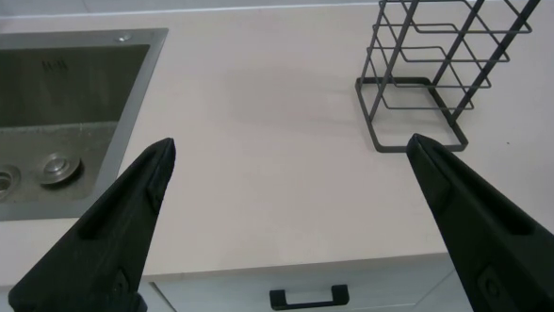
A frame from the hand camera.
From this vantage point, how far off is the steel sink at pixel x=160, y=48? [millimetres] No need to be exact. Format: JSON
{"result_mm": 546}
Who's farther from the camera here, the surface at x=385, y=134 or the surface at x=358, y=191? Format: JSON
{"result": "surface at x=385, y=134"}
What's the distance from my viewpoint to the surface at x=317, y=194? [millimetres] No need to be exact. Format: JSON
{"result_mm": 331}
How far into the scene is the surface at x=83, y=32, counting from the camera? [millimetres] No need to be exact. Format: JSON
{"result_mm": 588}
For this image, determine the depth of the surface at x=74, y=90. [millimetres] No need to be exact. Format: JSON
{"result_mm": 600}
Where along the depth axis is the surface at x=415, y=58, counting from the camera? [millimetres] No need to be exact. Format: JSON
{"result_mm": 527}
